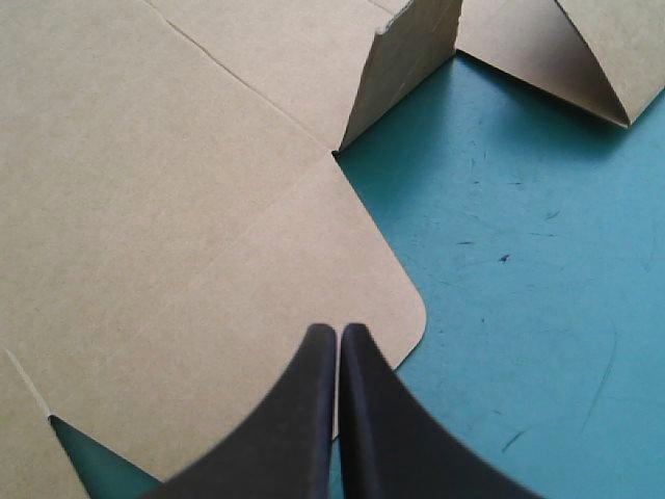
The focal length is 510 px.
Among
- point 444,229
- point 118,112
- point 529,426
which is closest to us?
point 529,426

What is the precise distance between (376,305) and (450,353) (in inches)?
1.53

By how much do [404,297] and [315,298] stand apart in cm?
4.2

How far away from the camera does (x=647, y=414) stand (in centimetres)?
21.1

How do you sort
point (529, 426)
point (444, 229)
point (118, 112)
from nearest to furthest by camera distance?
point (529, 426) < point (444, 229) < point (118, 112)

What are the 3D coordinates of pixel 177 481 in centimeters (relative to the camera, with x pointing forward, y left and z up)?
(6.2, 1.8, -3.0)

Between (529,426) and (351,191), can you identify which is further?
(351,191)

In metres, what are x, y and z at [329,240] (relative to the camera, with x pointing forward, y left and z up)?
(0.255, 0.001, -0.008)

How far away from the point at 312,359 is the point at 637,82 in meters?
0.236

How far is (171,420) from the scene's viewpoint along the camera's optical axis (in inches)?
8.86

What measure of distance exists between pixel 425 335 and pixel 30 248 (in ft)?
0.675

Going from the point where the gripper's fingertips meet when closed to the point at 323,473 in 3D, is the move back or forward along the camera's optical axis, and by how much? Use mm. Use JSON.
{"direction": "back", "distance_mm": 58}

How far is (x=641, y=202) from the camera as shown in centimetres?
25.0

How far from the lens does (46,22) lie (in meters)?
0.341

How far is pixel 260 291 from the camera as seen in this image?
0.810ft

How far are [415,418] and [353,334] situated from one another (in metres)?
0.033

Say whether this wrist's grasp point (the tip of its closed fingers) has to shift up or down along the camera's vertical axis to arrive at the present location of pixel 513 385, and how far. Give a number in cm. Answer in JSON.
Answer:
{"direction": "down", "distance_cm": 3.6}

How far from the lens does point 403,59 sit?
25.1 cm

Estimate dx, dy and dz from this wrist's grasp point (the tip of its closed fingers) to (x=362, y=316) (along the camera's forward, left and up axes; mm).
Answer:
(115, -13, -10)

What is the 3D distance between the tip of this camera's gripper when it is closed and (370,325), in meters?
0.115

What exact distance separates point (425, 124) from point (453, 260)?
0.264 ft

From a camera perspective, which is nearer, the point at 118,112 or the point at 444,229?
the point at 444,229

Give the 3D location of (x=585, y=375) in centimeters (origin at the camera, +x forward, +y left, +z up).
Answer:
(22.0, -10.8, -6.4)

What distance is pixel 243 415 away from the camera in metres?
0.222

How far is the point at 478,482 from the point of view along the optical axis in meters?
0.062

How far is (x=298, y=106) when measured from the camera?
0.958 feet
